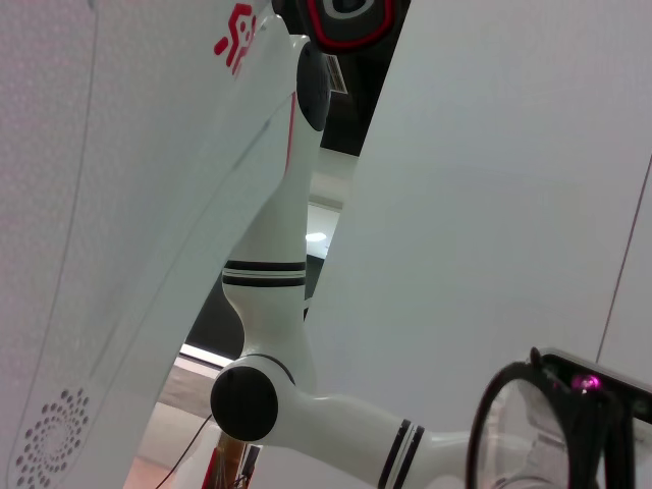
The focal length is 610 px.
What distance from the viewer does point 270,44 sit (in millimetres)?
321

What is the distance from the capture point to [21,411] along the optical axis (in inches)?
8.61

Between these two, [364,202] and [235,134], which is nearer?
[235,134]

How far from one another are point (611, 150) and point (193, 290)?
63.3cm

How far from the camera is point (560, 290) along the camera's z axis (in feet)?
2.492

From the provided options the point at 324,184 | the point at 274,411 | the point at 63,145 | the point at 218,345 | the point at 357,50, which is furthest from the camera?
the point at 218,345

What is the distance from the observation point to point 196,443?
181.4 cm

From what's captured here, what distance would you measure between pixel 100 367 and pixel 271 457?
2.002 ft

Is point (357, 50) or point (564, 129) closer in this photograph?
point (357, 50)

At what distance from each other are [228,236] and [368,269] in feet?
1.595

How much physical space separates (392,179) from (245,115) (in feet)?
1.791

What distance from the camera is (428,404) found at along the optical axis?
2.538 feet

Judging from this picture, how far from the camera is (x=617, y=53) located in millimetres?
802

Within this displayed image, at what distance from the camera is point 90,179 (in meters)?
0.215

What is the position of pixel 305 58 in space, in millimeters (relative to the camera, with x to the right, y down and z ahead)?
(-21, -141, 463)

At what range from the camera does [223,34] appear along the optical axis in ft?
0.836

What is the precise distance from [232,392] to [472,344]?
381mm

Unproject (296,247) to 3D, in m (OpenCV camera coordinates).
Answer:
(-0.029, 0.000, 0.494)

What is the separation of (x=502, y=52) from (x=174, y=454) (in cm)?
276.6

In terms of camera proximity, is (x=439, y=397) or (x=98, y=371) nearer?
(x=98, y=371)

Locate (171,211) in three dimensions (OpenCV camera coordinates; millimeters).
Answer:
(-72, -16, 276)

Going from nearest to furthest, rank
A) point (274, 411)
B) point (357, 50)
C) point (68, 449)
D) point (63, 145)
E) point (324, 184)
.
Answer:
point (63, 145) → point (68, 449) → point (357, 50) → point (274, 411) → point (324, 184)

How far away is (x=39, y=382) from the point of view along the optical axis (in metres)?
0.224
